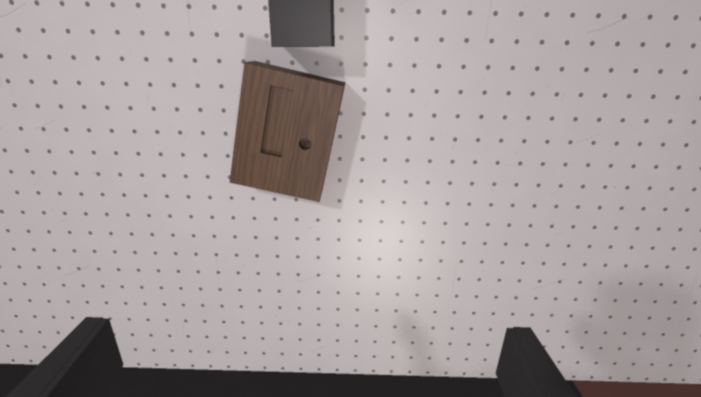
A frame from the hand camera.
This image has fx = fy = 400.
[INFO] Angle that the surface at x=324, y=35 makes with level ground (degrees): 0
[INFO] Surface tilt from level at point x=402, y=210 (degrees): 0
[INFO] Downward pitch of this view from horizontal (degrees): 69
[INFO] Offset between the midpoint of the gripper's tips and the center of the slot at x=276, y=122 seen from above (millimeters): 47
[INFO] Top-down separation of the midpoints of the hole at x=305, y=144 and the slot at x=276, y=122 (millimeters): 21
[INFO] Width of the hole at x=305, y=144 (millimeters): 7
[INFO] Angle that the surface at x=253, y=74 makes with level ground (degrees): 0
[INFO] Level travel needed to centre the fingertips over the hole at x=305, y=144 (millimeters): 26
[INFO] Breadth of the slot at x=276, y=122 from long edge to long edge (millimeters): 13
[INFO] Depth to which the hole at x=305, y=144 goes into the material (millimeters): 7
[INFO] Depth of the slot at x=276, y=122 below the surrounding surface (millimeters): 4
